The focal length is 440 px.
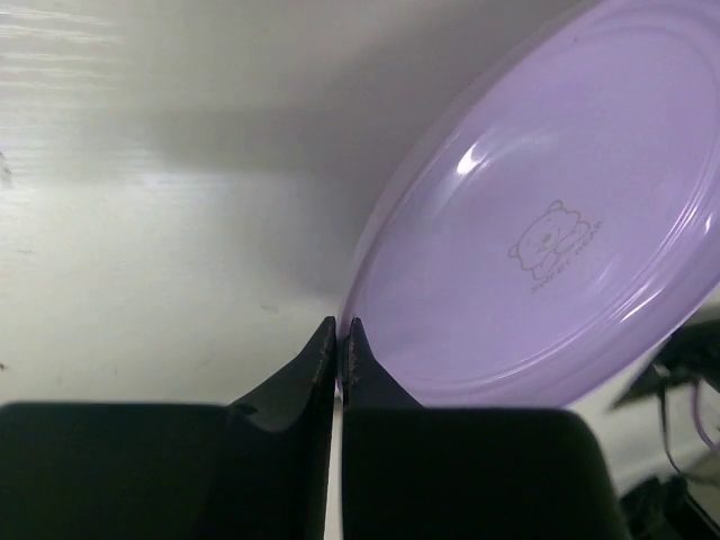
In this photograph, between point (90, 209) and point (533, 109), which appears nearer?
point (533, 109)

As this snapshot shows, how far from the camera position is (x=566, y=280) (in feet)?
0.628

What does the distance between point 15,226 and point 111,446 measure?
0.532ft

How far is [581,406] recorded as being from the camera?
16.81 inches

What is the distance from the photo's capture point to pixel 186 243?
181 millimetres

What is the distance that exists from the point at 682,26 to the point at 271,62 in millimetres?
127

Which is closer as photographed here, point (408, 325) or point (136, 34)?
point (136, 34)

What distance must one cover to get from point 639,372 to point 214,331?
40.6 centimetres

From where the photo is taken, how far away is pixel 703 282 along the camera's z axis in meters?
0.201

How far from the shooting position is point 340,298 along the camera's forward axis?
0.230 meters

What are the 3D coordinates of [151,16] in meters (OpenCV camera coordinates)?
(-0.063, -0.077, 0.131)

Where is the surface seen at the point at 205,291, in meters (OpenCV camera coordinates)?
(-0.070, 0.008, 0.199)

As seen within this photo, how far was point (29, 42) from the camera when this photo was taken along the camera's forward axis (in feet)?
0.411

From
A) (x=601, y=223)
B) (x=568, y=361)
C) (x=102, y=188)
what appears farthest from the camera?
(x=568, y=361)

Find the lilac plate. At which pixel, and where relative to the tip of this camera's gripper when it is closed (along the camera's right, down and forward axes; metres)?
(473,304), offset (0.052, -0.004, 0.029)

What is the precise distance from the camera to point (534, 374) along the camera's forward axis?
0.217 m

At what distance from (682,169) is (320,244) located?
151 mm

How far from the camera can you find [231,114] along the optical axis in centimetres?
15.6
